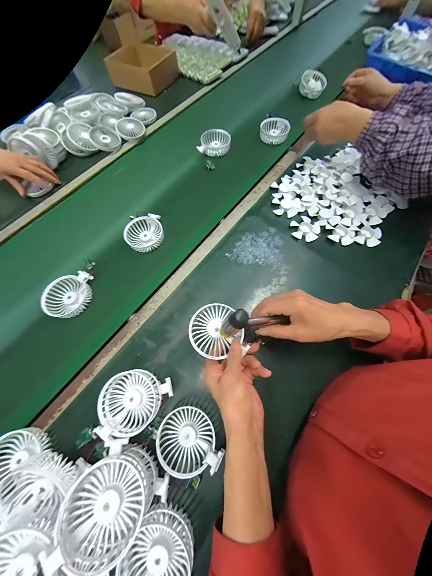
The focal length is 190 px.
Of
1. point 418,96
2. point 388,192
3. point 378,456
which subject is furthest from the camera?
point 418,96

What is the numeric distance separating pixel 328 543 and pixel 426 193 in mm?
613

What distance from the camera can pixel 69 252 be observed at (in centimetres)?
56.2

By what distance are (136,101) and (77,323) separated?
0.763m

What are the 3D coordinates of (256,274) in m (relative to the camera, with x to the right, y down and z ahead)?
(0.092, -0.030, 0.429)

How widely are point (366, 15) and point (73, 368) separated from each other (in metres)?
1.768

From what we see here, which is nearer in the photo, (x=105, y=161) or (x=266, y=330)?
(x=266, y=330)

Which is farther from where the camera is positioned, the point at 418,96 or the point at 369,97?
the point at 369,97

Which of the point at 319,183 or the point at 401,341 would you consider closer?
the point at 401,341

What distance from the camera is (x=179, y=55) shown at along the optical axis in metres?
0.788

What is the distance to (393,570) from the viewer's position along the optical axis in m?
0.146

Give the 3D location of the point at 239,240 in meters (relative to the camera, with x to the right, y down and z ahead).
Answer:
(0.057, -0.113, 0.456)

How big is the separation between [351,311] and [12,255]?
76.4 cm

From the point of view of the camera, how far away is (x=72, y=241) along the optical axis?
1.835 ft

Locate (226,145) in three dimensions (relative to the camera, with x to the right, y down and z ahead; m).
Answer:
(0.032, -0.432, 0.576)

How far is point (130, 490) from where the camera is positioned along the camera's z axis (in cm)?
24.8

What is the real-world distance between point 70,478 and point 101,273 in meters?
0.504

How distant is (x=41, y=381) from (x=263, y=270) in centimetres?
57.1

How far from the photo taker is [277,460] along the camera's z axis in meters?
0.302

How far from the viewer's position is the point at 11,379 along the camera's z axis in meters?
0.390

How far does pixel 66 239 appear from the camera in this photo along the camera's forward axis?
0.547 metres

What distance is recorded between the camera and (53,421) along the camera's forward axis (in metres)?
0.330

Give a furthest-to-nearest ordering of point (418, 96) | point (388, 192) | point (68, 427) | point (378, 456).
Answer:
point (418, 96)
point (388, 192)
point (68, 427)
point (378, 456)
